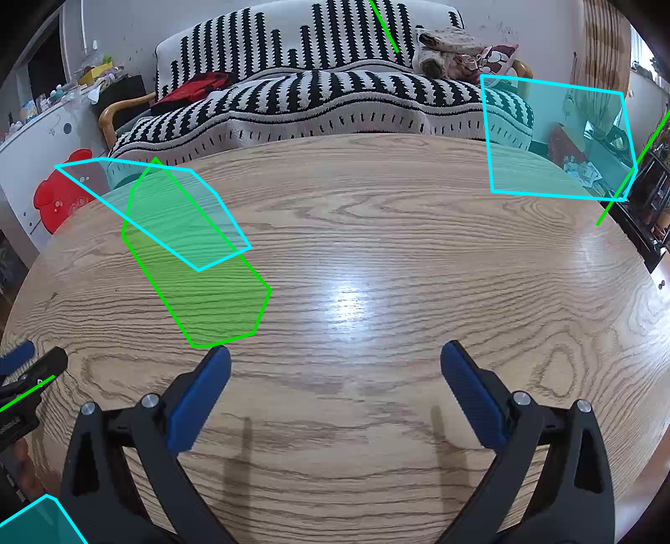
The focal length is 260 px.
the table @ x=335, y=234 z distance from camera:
213 mm
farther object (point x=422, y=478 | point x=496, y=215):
point x=496, y=215
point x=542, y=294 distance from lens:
159 mm
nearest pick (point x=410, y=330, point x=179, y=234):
point x=410, y=330
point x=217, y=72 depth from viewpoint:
821 mm
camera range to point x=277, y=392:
134 mm
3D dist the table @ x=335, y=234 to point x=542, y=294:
185 mm
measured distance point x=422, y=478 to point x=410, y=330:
91 mm
